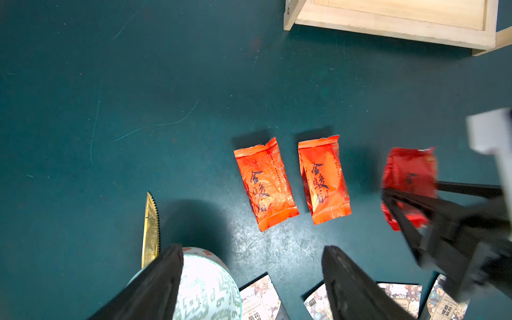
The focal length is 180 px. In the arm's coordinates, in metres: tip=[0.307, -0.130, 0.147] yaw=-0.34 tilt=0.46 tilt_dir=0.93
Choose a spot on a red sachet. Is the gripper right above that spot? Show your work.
Red sachet: pixel (258, 159)
Spot straight below the gripper: (237, 192)
Error right in the picture ≈ 0.024 m
Error up in the picture ≈ 0.041 m
Picture right, in the arm's axes = (cos(yaw), sin(yaw)) = (cos(-0.34), sin(-0.34)) = (0.943, -0.333)
Picture up, in the arm's axes = (-sin(yaw), cos(yaw)) = (0.333, 0.943)
Move = error right * picture right + error up * picture up = 0.024 * (0.943, -0.333) + 0.041 * (0.333, 0.943) = (0.036, 0.031) m
New position = tip + move = (0.307, -0.130) + (0.036, 0.031) = (0.343, -0.099) m
Length of the move = sqrt(0.036^2 + 0.031^2) = 0.048 m
Lined up (within 0.02 m)? 0.048 >= 0.02, so no
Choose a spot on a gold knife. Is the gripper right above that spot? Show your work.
Gold knife: pixel (152, 228)
Spot straight below the gripper: (237, 192)
Error right in the picture ≈ -0.105 m
Error up in the picture ≈ -0.037 m
Picture right, in the arm's axes = (cos(yaw), sin(yaw)) = (cos(-0.34), sin(-0.34)) = (0.943, -0.333)
Picture up, in the arm's axes = (-sin(yaw), cos(yaw)) = (0.333, 0.943)
Move = error right * picture right + error up * picture up = -0.105 * (0.943, -0.333) + (-0.037) * (0.333, 0.943) = (-0.111, 0.000) m
New position = tip + move = (0.307, -0.130) + (-0.111, 0.000) = (0.196, -0.130) m
Length of the move = sqrt((-0.111)^2 + 0.000^2) = 0.111 m
Lined up (within 0.02 m)? 0.111 >= 0.02, so no
